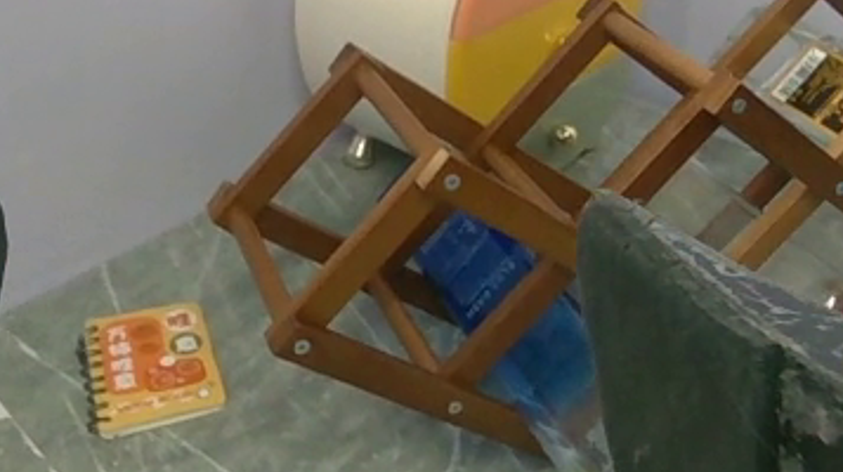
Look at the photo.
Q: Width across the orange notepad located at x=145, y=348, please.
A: 0.082 metres.
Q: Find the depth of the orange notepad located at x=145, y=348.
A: 0.683 metres.
